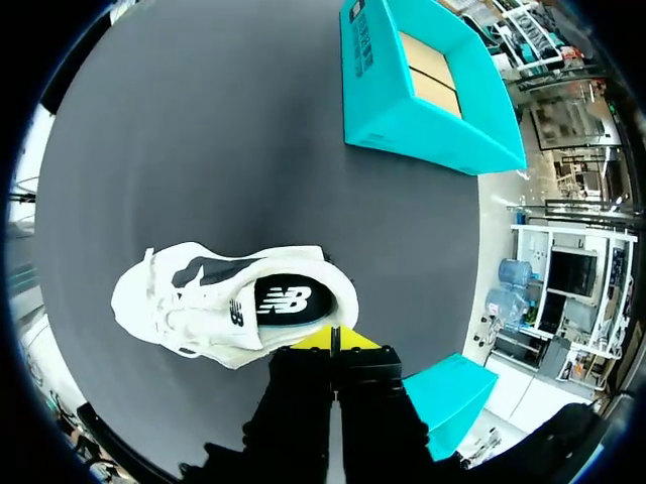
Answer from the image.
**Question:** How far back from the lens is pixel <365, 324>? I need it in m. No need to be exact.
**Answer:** 0.31 metres

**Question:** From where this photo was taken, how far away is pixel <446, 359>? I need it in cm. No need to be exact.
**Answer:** 40 centimetres

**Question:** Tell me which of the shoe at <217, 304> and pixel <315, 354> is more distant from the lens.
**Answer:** The shoe at <217, 304>

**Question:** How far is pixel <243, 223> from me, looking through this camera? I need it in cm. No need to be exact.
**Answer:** 23 centimetres

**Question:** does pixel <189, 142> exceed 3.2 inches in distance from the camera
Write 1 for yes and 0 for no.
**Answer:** 1

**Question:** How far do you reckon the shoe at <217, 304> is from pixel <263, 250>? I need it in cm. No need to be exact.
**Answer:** 11 centimetres

